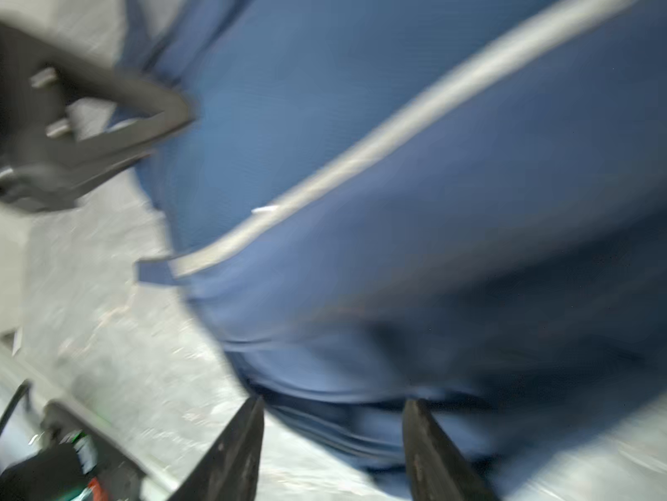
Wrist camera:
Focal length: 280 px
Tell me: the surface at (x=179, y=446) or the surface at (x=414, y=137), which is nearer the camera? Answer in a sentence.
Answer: Comparing the surface at (x=179, y=446) with the surface at (x=414, y=137), the nearer to the camera is the surface at (x=414, y=137).
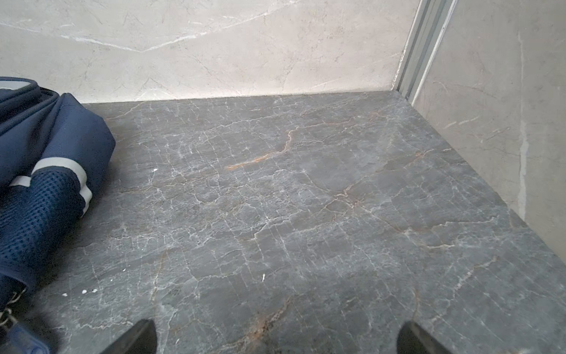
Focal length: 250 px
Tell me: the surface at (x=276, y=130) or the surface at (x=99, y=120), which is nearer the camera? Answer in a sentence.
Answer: Comparing the surface at (x=276, y=130) with the surface at (x=99, y=120), the nearer to the camera is the surface at (x=99, y=120).
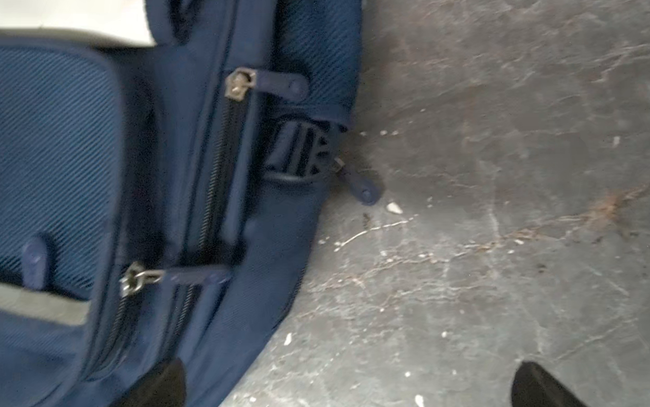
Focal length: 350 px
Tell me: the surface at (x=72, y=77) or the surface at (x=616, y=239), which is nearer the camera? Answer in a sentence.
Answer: Comparing the surface at (x=72, y=77) with the surface at (x=616, y=239), the nearer to the camera is the surface at (x=72, y=77).
